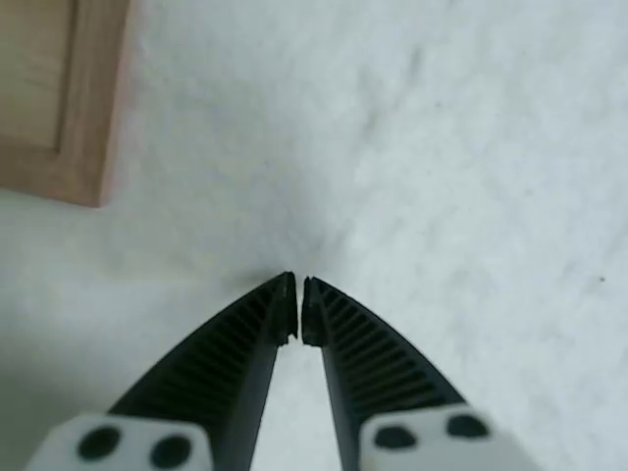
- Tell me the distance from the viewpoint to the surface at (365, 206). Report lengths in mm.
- 120 mm
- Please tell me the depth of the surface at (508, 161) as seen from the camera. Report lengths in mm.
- 118 mm
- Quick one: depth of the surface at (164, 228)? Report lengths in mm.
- 118 mm
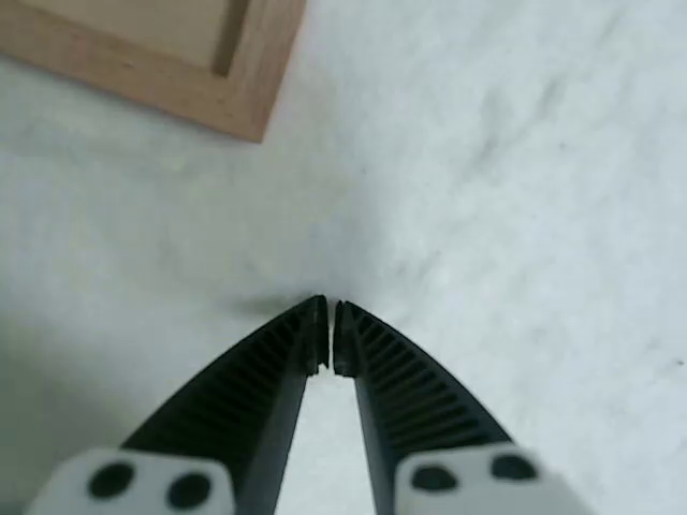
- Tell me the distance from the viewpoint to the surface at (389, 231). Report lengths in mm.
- 116 mm
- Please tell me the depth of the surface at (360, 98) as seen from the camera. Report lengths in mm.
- 108 mm
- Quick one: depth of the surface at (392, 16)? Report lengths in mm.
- 104 mm
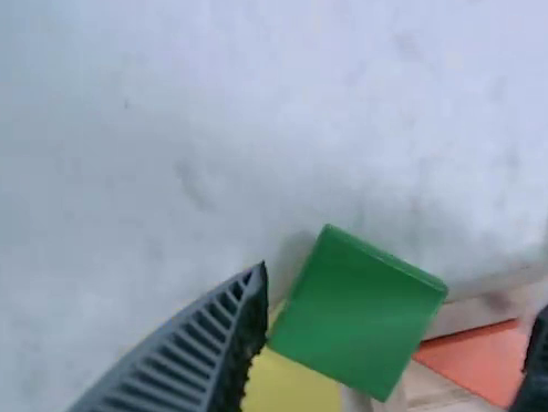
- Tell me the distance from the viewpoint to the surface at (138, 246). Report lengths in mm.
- 136 mm
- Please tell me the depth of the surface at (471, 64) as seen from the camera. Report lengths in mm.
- 123 mm
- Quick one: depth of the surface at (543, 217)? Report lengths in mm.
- 132 mm
